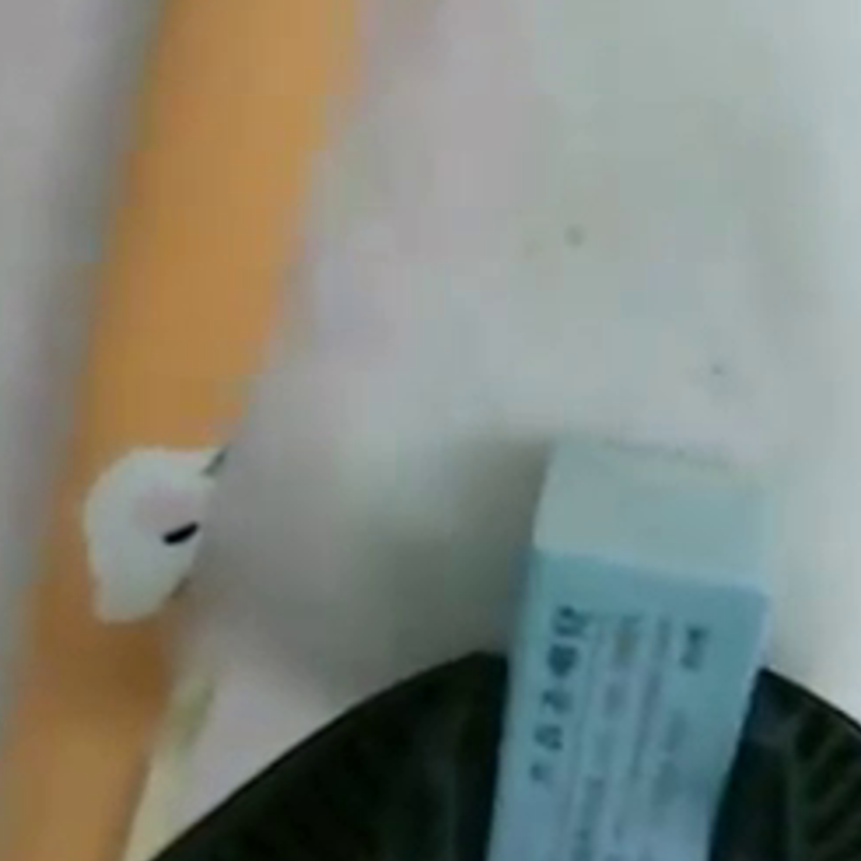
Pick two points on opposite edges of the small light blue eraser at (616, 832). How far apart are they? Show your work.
Real size: about 1.8 cm
Opposite edges: (496, 810), (709, 850)
Size in the image = sqrt((709 - 496)^2 + (850 - 810)^2) = 217 px
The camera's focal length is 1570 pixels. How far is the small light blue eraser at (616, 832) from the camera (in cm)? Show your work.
Depth = focal length * real size / size in the image = 1570 * 1.8 / 217 = 13.0 cm
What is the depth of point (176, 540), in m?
0.134
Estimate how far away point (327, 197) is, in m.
0.127
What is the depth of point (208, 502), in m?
0.139
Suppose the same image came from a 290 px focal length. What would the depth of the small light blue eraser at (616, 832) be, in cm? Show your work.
Depth = focal length * real size / size in the image = 290 * 1.8 / 217 = 2.4 cm
